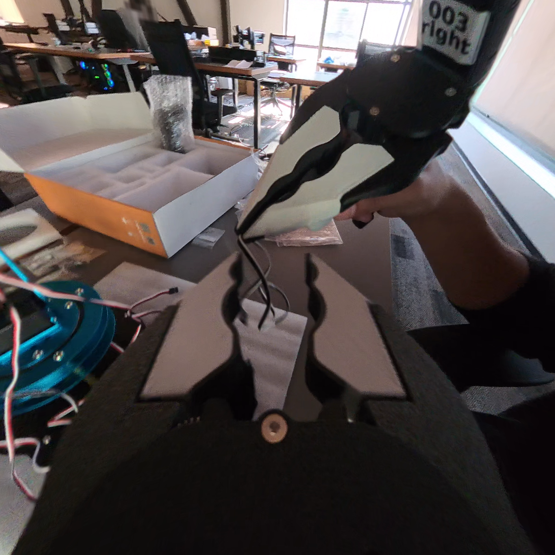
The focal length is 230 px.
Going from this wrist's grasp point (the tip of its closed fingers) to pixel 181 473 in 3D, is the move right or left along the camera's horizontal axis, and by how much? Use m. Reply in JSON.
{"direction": "left", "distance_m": 0.019}

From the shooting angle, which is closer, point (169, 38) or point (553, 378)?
point (553, 378)

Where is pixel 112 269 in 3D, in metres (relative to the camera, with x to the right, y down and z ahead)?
(-0.264, -0.013, 0.373)

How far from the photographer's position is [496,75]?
2.886m

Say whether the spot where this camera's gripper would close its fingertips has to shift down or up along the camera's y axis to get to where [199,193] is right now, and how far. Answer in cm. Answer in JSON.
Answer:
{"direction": "up", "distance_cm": 13.4}

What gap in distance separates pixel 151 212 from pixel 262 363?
0.857ft

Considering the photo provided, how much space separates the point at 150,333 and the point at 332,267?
0.360 meters

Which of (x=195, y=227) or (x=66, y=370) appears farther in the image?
(x=195, y=227)

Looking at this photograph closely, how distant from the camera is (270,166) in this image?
15.0 cm

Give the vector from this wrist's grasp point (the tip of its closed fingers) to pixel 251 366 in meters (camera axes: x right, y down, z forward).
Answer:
(-0.030, 0.119, 0.122)

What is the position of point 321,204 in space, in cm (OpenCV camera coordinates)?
(2.7, -4.3, 13.9)

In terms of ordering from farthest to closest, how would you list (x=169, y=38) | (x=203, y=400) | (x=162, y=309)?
(x=169, y=38), (x=162, y=309), (x=203, y=400)

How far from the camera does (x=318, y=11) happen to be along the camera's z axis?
4347 millimetres

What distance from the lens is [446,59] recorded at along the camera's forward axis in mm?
138

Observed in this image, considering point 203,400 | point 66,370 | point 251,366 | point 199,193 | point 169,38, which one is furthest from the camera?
point 169,38

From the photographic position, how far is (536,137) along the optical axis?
1.993 metres

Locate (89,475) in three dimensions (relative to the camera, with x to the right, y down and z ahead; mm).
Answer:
(-38, 40, 47)

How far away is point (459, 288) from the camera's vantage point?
12.04 inches

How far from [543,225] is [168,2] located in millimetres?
7472

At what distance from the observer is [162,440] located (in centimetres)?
4.9

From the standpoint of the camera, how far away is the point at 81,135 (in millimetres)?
661

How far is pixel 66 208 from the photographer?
424 mm

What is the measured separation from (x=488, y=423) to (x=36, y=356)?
0.508 metres

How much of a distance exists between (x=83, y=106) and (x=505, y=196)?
2911mm

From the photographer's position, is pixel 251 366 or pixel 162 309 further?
pixel 162 309

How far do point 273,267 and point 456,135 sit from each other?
4501 mm

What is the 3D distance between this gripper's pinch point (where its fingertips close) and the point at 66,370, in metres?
0.204
